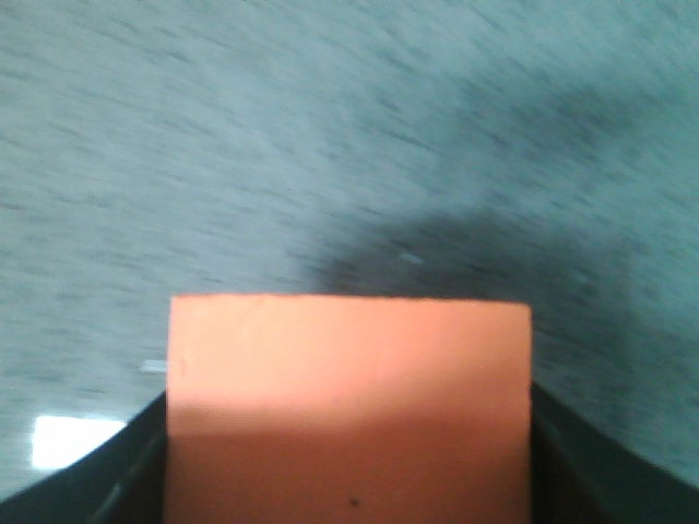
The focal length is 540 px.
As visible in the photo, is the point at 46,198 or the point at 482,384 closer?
the point at 482,384

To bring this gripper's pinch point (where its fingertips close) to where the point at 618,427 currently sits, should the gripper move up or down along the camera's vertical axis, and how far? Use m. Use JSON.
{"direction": "down", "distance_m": 0.024}

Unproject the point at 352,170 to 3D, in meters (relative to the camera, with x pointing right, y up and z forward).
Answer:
(0.002, 0.027, 0.182)

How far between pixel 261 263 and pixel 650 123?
138 millimetres

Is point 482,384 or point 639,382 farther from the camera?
point 639,382

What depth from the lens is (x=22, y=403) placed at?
0.584 ft

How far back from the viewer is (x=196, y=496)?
0.07 meters

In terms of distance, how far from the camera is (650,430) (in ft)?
0.56

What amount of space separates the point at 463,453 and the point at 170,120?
0.15 meters

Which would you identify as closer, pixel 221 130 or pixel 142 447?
pixel 142 447

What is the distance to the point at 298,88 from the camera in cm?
18.5

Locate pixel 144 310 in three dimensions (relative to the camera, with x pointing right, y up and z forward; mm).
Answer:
(-67, -20, 180)

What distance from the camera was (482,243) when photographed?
179 mm

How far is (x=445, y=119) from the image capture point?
0.18 meters

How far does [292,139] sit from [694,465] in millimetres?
166

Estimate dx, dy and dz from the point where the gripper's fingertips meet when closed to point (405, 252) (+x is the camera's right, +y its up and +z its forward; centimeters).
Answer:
(1.7, 3.1, 6.3)

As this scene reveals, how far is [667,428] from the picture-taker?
0.17 meters

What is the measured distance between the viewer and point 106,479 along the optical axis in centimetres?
6.9

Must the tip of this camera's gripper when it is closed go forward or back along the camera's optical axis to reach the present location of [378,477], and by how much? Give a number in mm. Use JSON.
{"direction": "back", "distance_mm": 37}

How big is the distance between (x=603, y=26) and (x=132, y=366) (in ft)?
0.64

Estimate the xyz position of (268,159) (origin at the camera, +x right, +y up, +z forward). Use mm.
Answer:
(-26, 30, 183)

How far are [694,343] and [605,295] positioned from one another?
0.03m

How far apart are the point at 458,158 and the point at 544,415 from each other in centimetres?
11.3

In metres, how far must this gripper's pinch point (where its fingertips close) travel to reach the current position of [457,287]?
0.07

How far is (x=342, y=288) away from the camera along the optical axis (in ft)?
0.59
